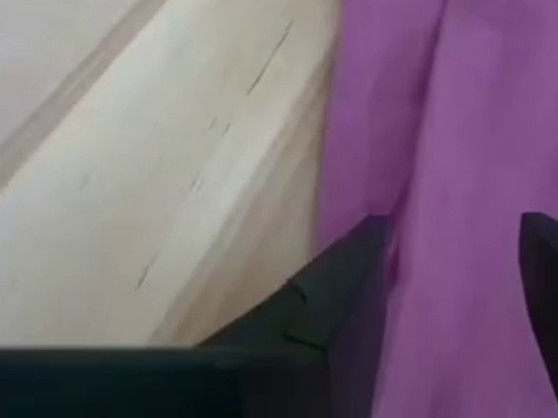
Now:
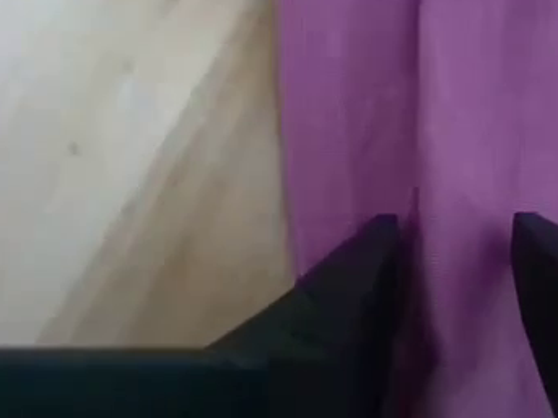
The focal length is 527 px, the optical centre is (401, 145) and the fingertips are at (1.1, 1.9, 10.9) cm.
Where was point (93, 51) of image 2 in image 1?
[207, 116]
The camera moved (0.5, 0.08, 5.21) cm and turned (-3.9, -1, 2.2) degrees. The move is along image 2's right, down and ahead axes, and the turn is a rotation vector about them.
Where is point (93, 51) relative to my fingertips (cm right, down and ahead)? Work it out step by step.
Same point in image 1: (207, 116)
Lens distortion: small
Corrected for the turn = (207, 116) rotated by (3.9, 1, -2.2) degrees = (215, 87)
Disparity in x = 215 - 93 = 122 px
Pixels from centre = 215 - 401 = -186 px
Depth = (focal length · move right - pixels from centre · move ahead) / disparity = (527 · 0.5 - (-186) · 5.21) / 122 = (263.5 - (-969.06)) / 122 = 1232.56 / 122 = 10.1 cm
Right of the camera = (x - centre x) · depth / focal length = (93 - 401) · 10.1 / 527 = -5.9 cm
Down from the camera = (y - centre y) · depth / focal length = (51 - 145) · 10.1 / 527 = -1.8 cm
From the fingertips = (right, down, depth) - fingertips = (-5.9, -1.8, 10.1) - (1.1, 1.9, 10.9) = (-7.0, -3.7, -0.8) cm
Between the fingers? no
